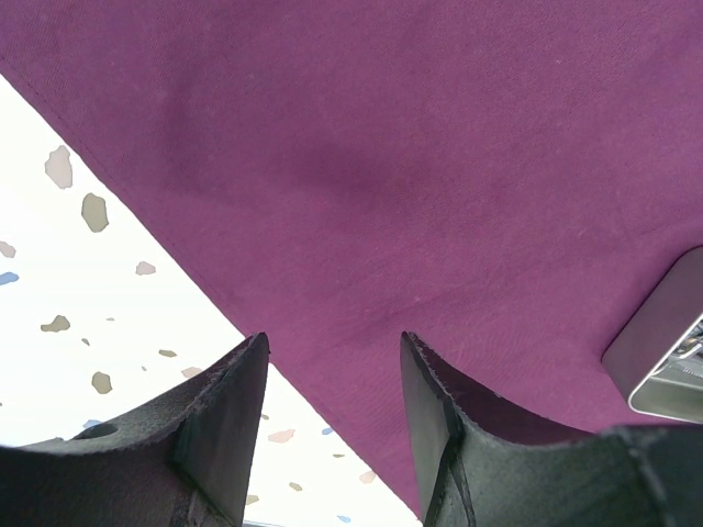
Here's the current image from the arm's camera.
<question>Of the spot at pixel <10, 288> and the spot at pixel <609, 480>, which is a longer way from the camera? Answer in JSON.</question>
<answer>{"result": "spot at pixel <10, 288>"}</answer>
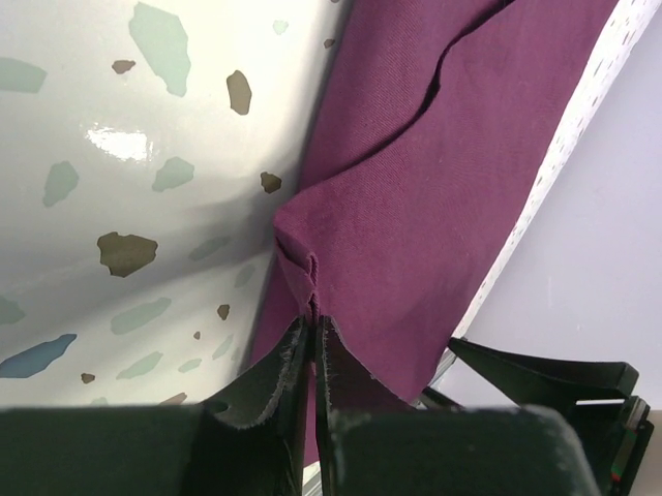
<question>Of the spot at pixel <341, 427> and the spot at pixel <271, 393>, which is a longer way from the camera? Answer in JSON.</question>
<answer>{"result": "spot at pixel <271, 393>"}</answer>
